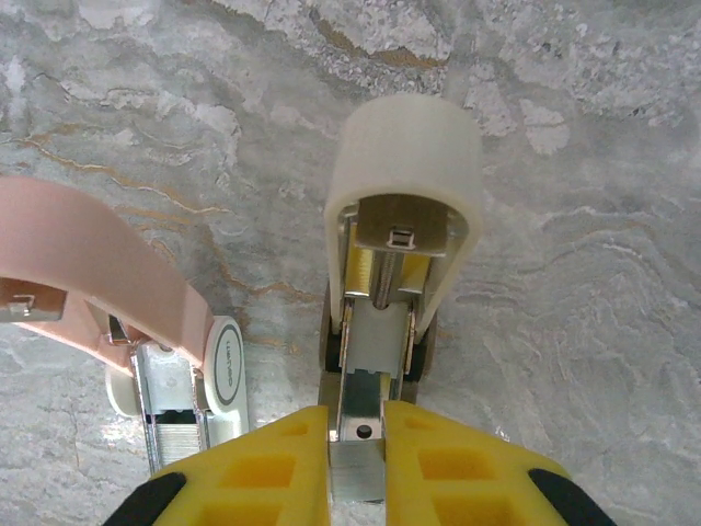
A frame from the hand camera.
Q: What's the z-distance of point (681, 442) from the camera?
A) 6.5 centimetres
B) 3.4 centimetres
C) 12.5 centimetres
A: C) 12.5 centimetres
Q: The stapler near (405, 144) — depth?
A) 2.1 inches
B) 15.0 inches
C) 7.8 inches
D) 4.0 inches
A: A) 2.1 inches
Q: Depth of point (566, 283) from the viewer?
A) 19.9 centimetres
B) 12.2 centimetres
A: B) 12.2 centimetres
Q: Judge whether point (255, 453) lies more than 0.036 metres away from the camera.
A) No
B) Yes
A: B) Yes
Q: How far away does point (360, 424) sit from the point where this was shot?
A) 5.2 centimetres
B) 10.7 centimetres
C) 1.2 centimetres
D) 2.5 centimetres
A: B) 10.7 centimetres
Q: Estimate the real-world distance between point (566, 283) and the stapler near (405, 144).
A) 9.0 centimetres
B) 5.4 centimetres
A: A) 9.0 centimetres
